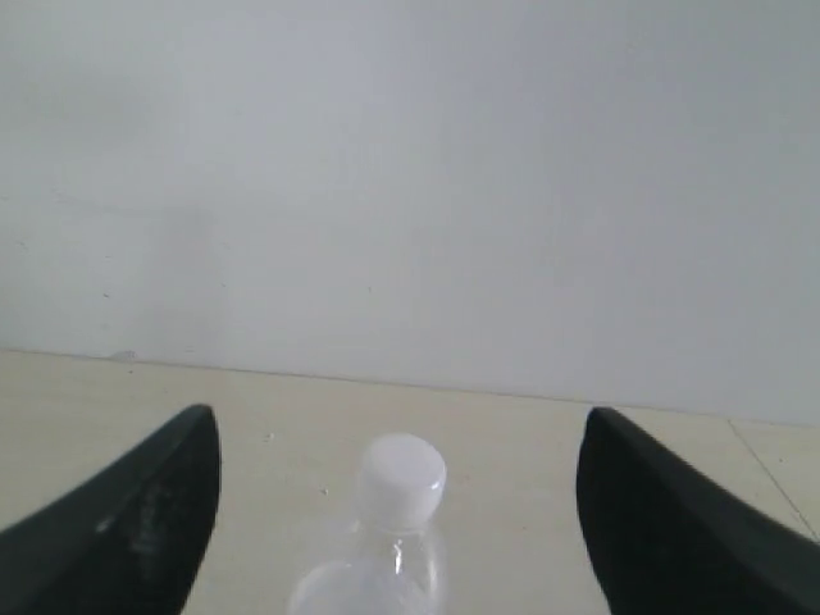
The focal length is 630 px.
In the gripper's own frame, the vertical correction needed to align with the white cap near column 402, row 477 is 0.072 m down.
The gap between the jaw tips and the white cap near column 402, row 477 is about 0.111 m.
